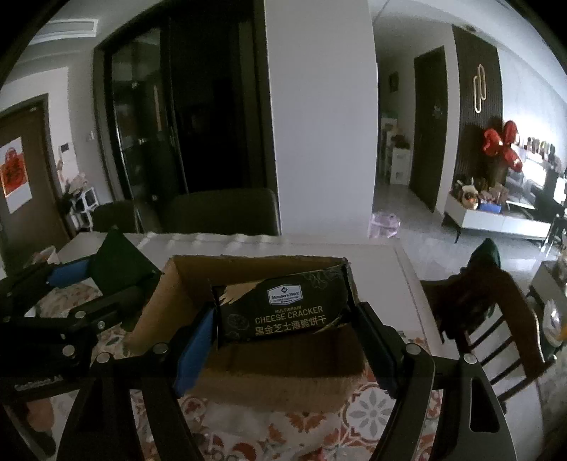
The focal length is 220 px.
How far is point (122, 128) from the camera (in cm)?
126.6
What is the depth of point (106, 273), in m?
0.129
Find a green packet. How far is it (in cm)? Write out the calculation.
Pixel: (312, 301)
Edge pixels: (277, 277), (287, 334)
Size in pixels = √((287 - 277)² + (334 - 277)²) = 58 px
Physical size ≈ 3.1 cm
Depth = focal length · physical size / size in pixels = 220 · 3.1 / 58 = 11.8 cm
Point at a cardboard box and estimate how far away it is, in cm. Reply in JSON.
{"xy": [308, 372], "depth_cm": 26.6}
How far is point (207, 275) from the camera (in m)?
0.282
